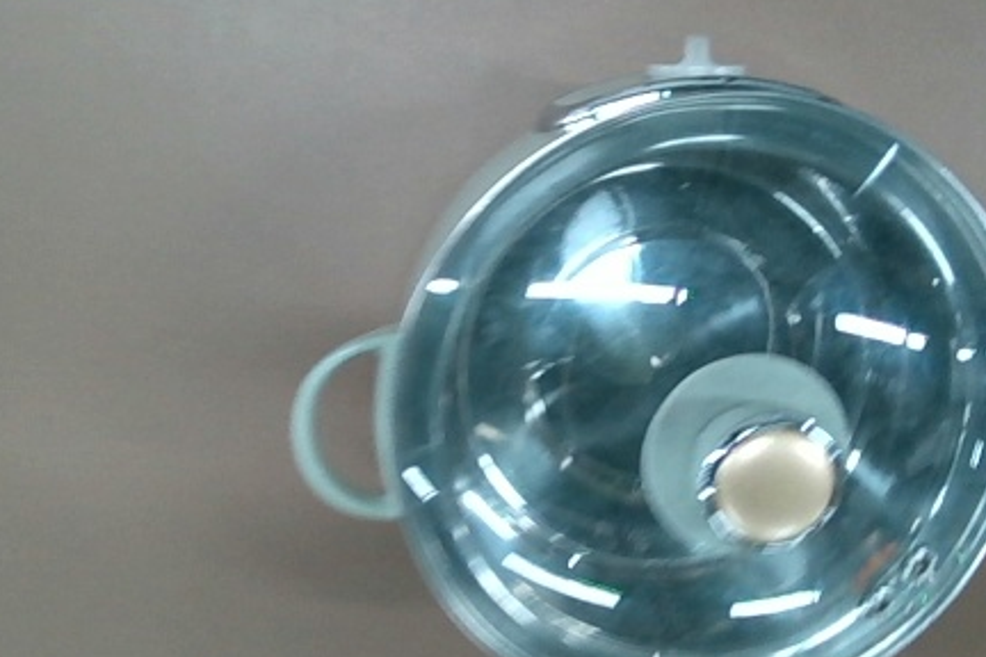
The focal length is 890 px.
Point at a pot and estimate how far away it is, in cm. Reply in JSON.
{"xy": [706, 382], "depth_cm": 27.4}
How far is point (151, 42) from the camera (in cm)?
39.5
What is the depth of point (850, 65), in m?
0.42
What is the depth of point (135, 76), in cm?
39.8
